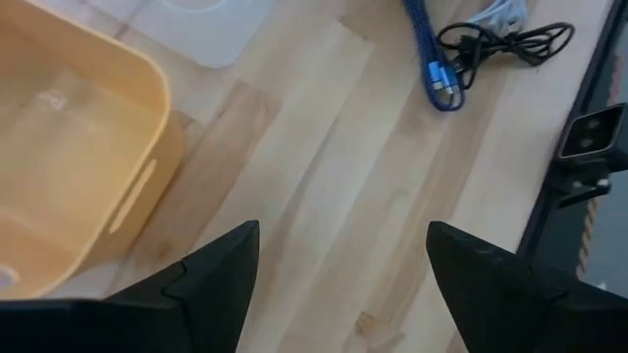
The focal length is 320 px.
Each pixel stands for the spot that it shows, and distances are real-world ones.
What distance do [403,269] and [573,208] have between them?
0.166 metres

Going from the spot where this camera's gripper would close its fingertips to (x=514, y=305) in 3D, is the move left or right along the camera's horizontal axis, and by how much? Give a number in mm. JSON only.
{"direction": "right", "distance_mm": 32}

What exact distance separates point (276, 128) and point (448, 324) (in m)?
0.219

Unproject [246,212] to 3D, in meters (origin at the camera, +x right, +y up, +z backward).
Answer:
(-0.056, -0.026, -0.254)

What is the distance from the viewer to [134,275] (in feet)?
0.771

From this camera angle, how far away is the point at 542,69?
0.310 meters

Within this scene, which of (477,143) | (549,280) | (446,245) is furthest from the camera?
(477,143)

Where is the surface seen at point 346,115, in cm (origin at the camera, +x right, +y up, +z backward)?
(2.6, 5.6, -27.8)

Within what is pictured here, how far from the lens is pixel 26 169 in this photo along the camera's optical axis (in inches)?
9.27

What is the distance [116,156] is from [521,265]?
270 mm

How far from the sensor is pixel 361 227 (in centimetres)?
26.6

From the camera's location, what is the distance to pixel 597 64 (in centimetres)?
30.7

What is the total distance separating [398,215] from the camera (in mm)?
272

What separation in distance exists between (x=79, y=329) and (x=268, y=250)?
0.221 m

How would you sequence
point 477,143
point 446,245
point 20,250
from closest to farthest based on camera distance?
point 446,245 → point 20,250 → point 477,143

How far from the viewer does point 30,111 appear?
0.795ft

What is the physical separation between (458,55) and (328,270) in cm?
22.2

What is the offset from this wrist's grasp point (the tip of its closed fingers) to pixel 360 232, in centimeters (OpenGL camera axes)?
(2.6, -2.5, -15.5)

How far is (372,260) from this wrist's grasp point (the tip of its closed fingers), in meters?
0.165

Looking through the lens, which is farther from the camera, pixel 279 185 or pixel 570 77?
pixel 570 77

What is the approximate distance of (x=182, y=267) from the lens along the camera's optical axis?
2.78 inches

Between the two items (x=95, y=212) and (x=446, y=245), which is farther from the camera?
(x=95, y=212)

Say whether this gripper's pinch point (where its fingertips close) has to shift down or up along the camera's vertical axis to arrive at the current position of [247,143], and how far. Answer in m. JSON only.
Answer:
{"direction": "up", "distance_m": 0.049}

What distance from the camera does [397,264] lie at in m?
0.266

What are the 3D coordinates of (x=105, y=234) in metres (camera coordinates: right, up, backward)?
(-0.118, -0.031, -0.176)

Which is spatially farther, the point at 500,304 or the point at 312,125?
the point at 312,125

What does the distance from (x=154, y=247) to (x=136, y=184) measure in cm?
7.4
